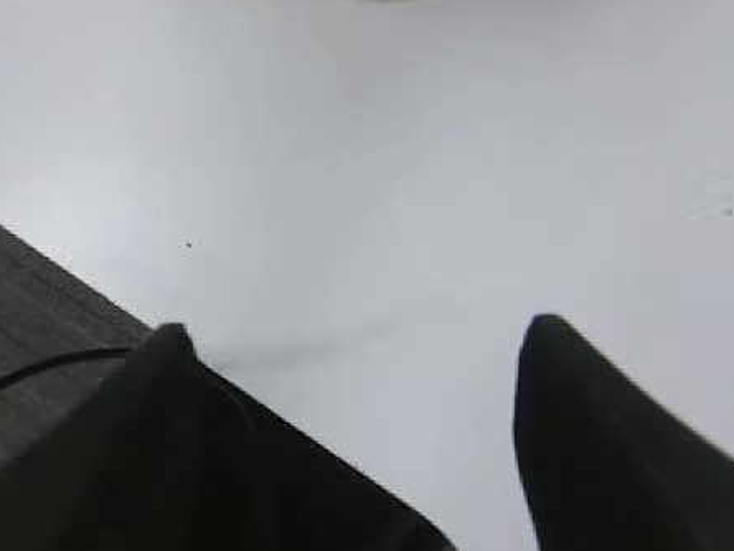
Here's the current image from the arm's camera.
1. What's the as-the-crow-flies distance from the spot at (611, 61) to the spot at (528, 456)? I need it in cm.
Roughly 12.6 cm.
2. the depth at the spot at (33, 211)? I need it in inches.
Roughly 11.1 in.
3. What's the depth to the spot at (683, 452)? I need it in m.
0.083 m, roughly.
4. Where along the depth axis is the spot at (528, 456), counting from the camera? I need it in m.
Maybe 0.115 m.
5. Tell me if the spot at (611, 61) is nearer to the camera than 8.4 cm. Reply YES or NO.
NO
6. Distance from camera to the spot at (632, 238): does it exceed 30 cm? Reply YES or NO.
NO
